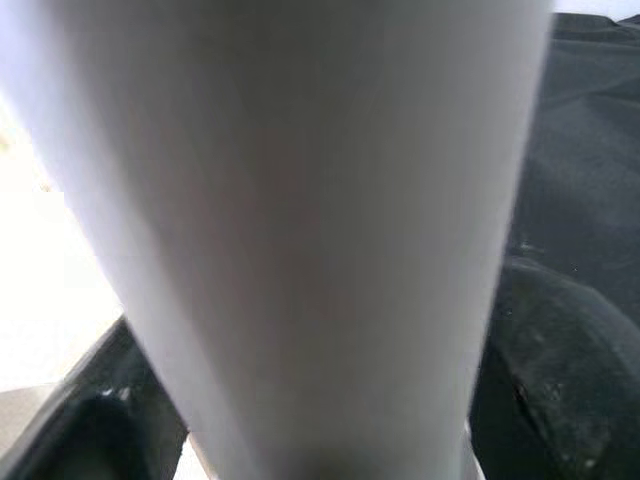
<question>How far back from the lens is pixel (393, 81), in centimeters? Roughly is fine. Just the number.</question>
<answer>4</answer>
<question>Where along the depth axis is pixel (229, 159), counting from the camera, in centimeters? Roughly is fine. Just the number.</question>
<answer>4</answer>
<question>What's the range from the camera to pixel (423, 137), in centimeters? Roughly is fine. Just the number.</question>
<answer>4</answer>
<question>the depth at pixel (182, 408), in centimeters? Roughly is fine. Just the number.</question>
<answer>6</answer>
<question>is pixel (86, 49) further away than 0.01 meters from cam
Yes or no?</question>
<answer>Yes</answer>
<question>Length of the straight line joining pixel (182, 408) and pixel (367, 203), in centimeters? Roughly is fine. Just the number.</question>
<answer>5</answer>
